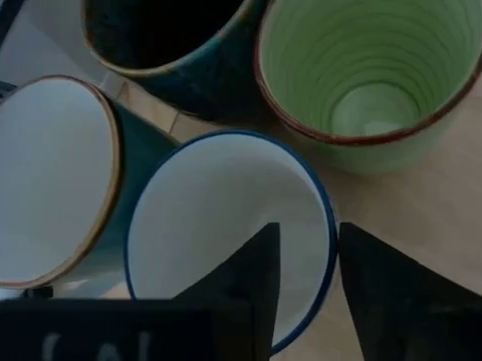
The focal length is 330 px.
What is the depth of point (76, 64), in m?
0.303
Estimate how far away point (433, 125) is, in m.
0.109
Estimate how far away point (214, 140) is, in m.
0.123
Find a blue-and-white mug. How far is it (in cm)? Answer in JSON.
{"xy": [225, 215], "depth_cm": 14.7}
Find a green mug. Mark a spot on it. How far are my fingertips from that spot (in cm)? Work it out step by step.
Where the fingertips would meet: at (315, 239), depth ≈ 11.0 cm
Green mug: at (369, 74), depth ≈ 20.3 cm
Ahead = object depth − fingertip depth = 20.3 − 11.0 = 9.3 cm
Right of the fingertips ≈ 4.2 cm
Down from the fingertips ≈ -8.7 cm
Total distance = √(ahead² + right² + down²) = √(9.3² + 4.2² + (-8.7)²) = 13.4 cm
